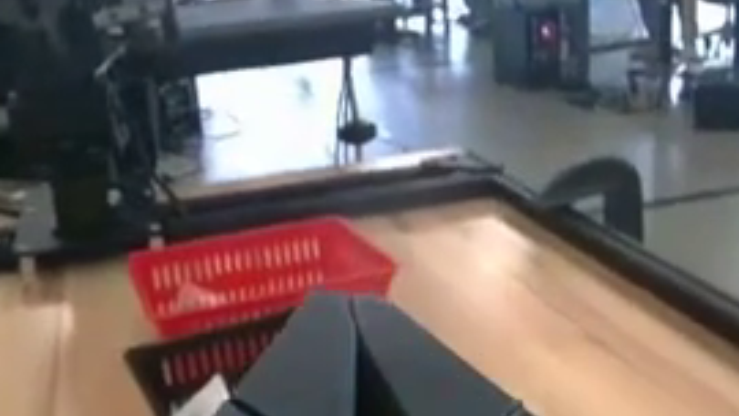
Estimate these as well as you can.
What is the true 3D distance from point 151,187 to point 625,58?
4.592 metres
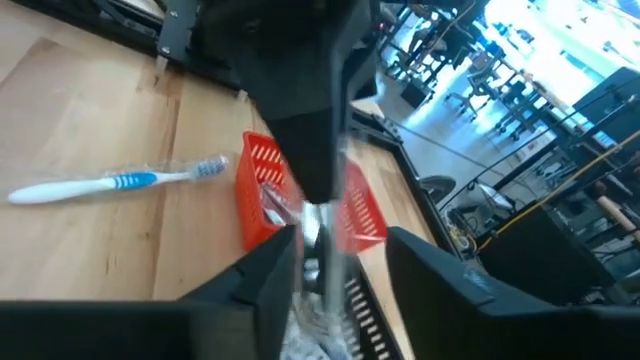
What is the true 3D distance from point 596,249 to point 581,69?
2.595 metres
